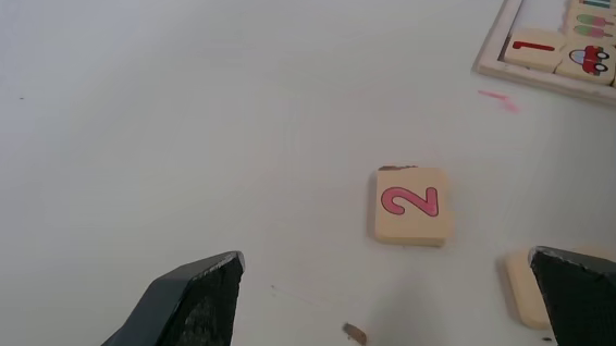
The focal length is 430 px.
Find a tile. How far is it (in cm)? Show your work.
Position in the image: (411, 211)
Edge pixels: (375, 204), (447, 207)
Size in the image = sqrt((447 - 375)^2 + (207 - 204)^2) = 72 px
True size: about 2.6 cm
Depth = focal length * true size / size in the image = 430 * 2.6 / 72 = 15.5 cm
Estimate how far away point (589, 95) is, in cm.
20.5
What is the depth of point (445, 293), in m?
0.140
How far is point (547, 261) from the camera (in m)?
0.094
